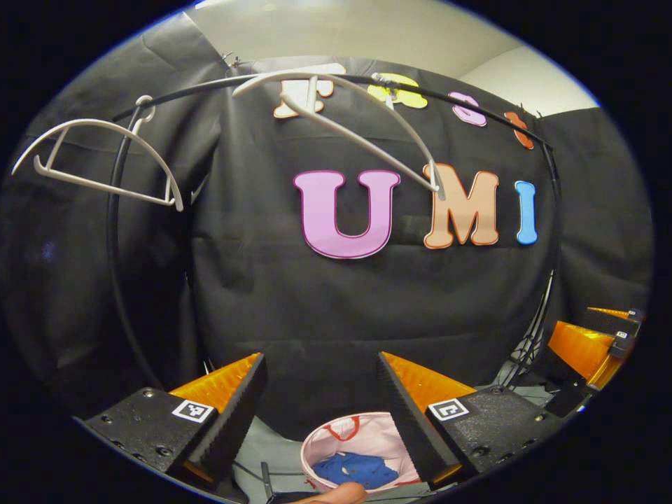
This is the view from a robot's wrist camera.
Query: Estimate the real-world distance between the spot at x=175, y=351 and the spot at x=189, y=207.
Result: 45.0 cm.
Query: Distance from camera: which is greater, the spot at x=162, y=325 or the spot at x=347, y=292?
Result: The spot at x=347, y=292.
Query: Distance of the spot at x=162, y=325 relative to the spot at x=347, y=292?
Result: 51.6 cm.
Query: How much further from the camera does the spot at x=503, y=232 appear to be than the spot at x=175, y=351?
Result: 21.5 cm.
Query: how far away is the spot at x=399, y=222 from the camera in this shot
Result: 60.5 cm.
